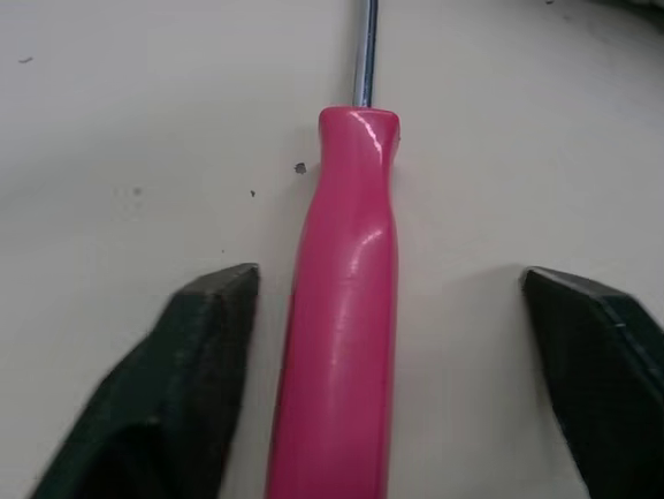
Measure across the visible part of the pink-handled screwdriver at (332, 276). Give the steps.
True size: about 2.0 cm
Edges: (294, 274), (396, 281)
Size in the image = sqrt((396 - 294)^2 + (281 - 274)^2) = 102 px
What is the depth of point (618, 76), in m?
0.112
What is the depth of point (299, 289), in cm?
8.7
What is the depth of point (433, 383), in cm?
8.8
